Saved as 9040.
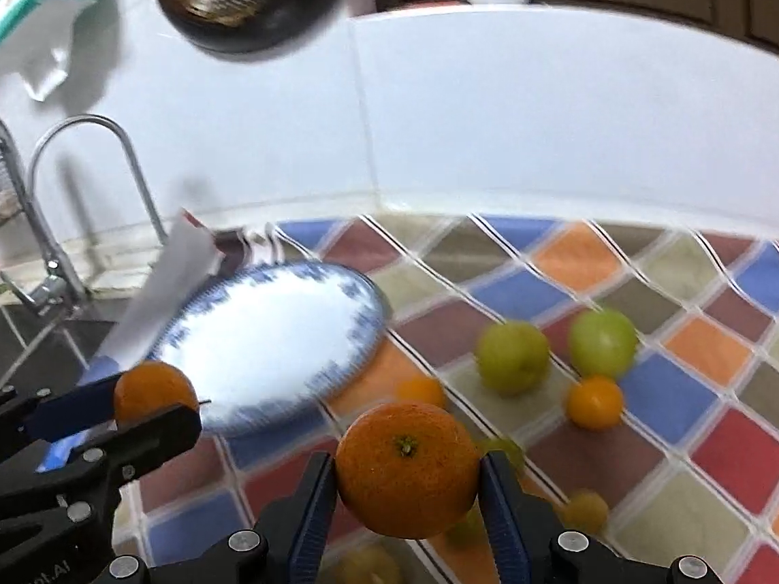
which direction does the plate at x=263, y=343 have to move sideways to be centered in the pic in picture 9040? right
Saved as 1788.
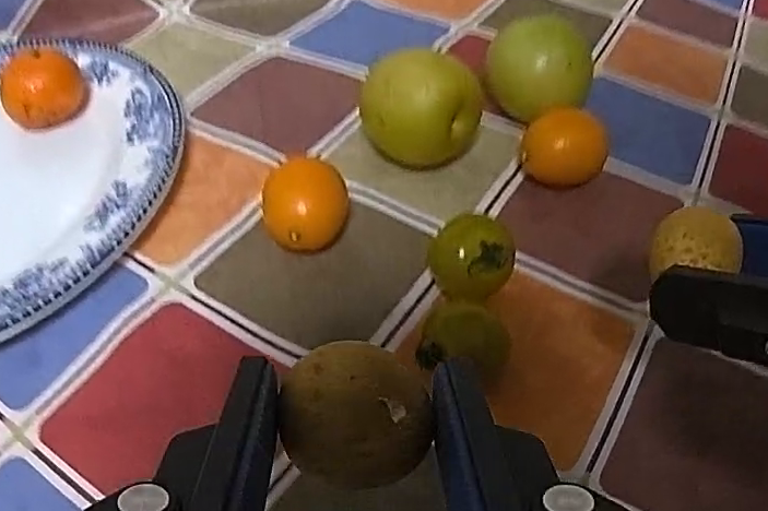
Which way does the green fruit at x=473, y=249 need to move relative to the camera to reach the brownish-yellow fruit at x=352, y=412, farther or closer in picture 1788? closer
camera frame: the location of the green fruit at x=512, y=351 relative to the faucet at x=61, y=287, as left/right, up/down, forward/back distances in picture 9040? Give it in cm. right by 58.2 cm, down by 9.4 cm, back by 22.0 cm
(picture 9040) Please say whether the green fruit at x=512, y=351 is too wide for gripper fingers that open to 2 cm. yes
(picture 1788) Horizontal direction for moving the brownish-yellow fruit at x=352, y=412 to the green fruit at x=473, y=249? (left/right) right
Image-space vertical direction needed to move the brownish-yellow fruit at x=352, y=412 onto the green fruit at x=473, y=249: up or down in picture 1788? up
